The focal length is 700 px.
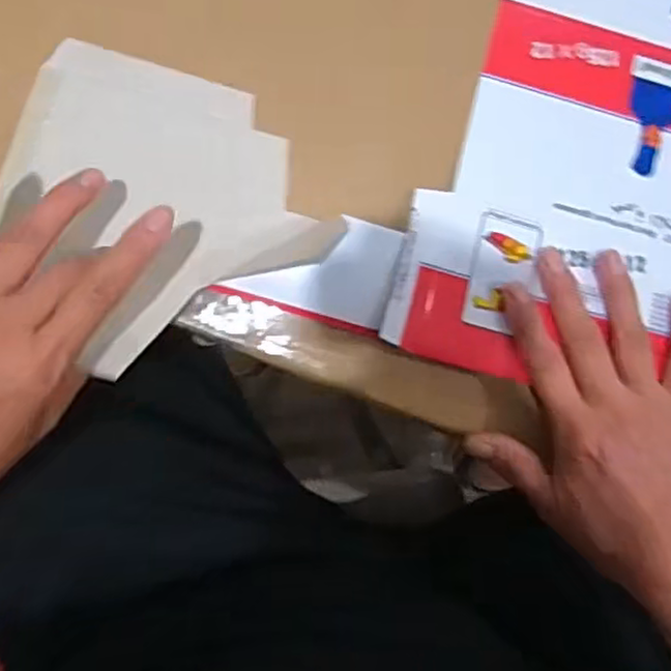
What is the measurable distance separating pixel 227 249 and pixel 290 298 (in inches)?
1.67

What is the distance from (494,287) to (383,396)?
0.272 ft

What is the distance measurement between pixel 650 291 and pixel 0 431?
32.4 centimetres

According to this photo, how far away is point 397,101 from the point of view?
1.651ft

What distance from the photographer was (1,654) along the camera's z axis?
15.89 inches

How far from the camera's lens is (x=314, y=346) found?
377 millimetres

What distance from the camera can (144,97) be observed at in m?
0.366

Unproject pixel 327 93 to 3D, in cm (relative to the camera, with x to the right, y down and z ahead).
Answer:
(-0.4, -18.7, 50.2)

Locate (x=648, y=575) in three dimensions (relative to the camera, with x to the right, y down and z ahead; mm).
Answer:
(149, 108, 340)

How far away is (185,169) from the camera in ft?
1.218

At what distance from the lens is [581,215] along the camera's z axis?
1.235 feet

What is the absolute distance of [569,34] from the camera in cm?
37.2

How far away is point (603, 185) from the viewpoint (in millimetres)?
379

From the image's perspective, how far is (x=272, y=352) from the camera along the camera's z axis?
1.228 feet

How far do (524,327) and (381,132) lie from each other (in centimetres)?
21.9

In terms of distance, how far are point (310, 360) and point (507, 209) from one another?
136mm

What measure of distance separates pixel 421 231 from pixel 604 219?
10.6 cm

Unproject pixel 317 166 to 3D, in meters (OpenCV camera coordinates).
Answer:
(-0.012, -0.133, 0.512)
